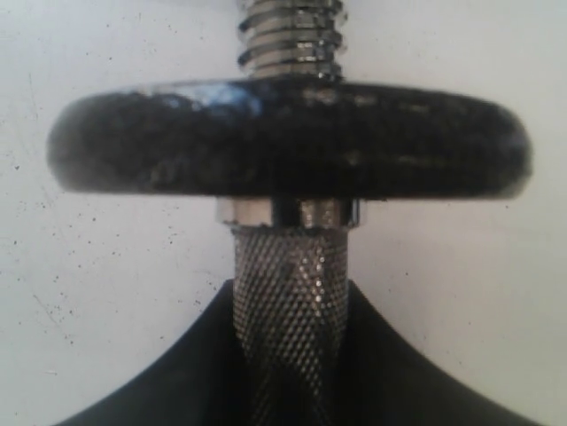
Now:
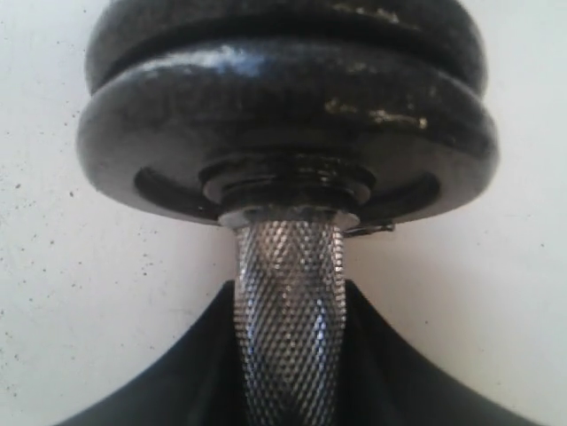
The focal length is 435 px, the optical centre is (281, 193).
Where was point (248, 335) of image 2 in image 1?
moved
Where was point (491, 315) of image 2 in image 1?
[466, 269]
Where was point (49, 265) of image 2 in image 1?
[92, 238]
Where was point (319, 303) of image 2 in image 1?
moved
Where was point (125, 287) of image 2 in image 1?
[155, 254]
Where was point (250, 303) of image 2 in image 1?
moved
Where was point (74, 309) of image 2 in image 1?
[115, 272]
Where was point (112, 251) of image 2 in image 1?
[143, 225]
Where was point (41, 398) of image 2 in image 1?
[92, 345]
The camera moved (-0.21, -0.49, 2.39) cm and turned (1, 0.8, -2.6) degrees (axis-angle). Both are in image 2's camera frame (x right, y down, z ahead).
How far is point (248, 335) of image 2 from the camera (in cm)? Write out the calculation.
In image 1: it moved, so can't triangulate
Depth by eye ≈ 8.4 cm
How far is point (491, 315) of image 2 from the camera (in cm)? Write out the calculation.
In image 1: (466, 269)
Lens distortion: small
With the camera's turn undone = (466, 269) rotated by (-1, -0.8, 2.6) degrees = (456, 285)
Shift in x = 456 - 491 = -35 px
Pixels from centre = 456 - 281 = 175 px
Depth = (focal length · move right - pixels from centre · move ahead) / shift = (435 · (-0.21) - 175 · 2.39) / (-35) = (-91.35 - 418.25) / (-35) = -509.6 / (-35) = 14.6 cm
